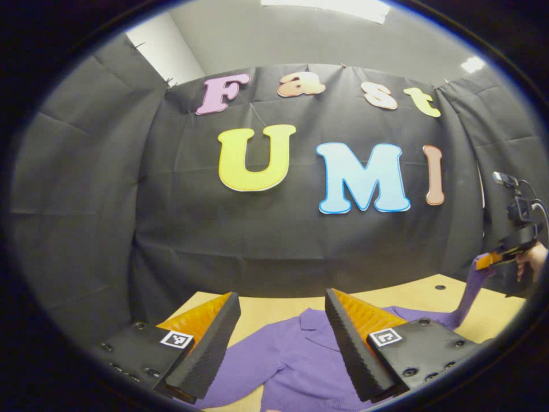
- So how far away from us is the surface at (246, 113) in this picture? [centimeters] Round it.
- 85 centimeters
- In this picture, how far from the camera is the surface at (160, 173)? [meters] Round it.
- 0.87 meters
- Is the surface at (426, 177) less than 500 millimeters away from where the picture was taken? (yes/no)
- No
